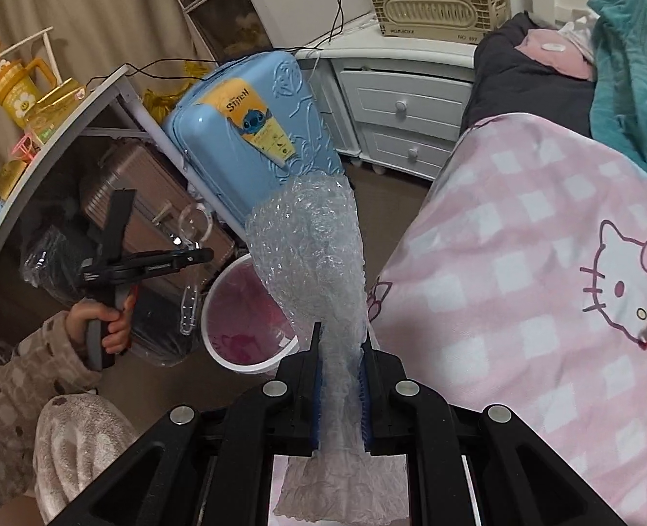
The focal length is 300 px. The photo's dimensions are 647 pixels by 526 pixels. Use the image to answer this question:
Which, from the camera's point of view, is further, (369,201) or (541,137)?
(369,201)

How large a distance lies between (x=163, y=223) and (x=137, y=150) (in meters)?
0.216

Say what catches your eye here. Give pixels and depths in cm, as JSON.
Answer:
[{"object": "bin", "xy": [218, 353], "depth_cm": 54.7}, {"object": "pink Hello Kitty blanket", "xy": [538, 251], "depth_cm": 23.8}]

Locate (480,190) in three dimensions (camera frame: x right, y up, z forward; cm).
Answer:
(17.5, 8.1, 29.7)

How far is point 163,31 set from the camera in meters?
0.675

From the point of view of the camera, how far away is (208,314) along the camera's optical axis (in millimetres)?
613

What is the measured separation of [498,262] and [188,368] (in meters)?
0.955

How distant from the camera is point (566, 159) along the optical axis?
0.876ft

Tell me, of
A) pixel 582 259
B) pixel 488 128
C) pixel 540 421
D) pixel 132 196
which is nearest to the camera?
pixel 540 421

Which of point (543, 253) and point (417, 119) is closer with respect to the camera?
point (543, 253)

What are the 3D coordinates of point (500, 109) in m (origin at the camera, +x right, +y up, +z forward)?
(0.260, 0.229, 0.343)

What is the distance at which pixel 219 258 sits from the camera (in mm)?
937

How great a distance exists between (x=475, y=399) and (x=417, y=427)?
7.38 inches

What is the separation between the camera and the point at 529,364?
197 millimetres

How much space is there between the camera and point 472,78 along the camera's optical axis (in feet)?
1.556

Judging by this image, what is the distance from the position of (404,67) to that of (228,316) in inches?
28.03

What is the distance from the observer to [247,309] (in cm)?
71.3

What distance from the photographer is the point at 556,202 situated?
0.830 ft
